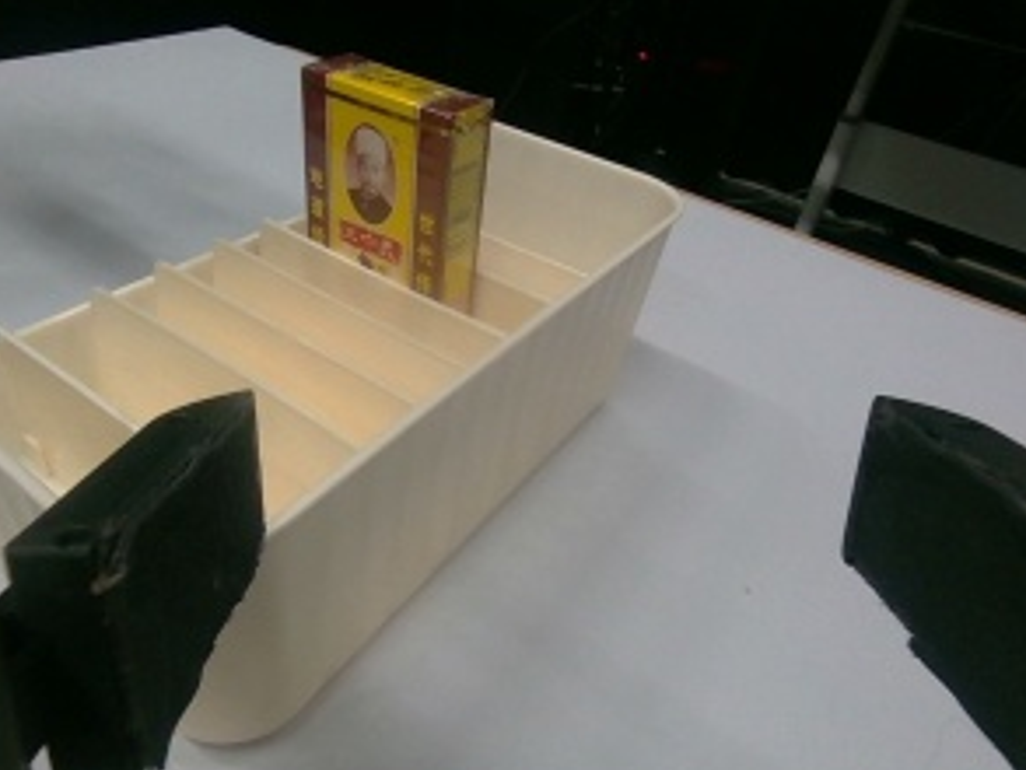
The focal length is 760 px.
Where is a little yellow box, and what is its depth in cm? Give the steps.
Location: (393, 127)
Endpoints: (378, 272), (399, 74)
Size in the image = sqrt((399 - 378)^2 + (272 - 74)^2) = 199 px
Physical size: about 6.7 cm
Depth = focal length * physical size / size in the image = 760 * 6.7 / 199 = 25.6 cm
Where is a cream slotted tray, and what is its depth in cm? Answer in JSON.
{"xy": [33, 404], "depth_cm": 22.3}
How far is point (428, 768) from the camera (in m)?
0.200
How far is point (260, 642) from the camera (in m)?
0.160
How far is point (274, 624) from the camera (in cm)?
15.9
